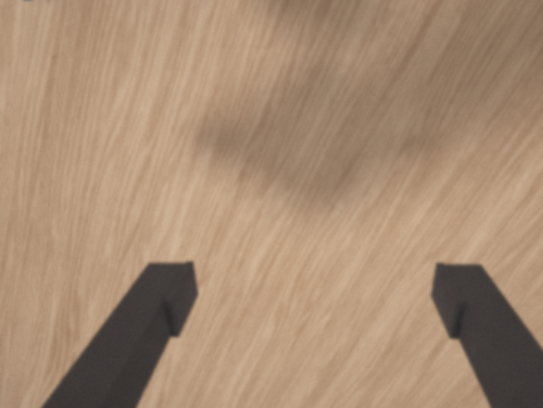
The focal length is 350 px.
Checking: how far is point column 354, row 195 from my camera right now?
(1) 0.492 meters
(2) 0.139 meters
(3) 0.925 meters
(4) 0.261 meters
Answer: 4
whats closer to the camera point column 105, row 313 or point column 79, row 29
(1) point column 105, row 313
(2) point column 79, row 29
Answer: 2
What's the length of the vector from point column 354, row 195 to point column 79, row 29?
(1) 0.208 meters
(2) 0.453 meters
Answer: 1
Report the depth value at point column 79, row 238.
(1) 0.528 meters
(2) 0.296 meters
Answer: 2
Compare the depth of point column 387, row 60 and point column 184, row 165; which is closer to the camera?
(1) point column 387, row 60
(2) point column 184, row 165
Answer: 1
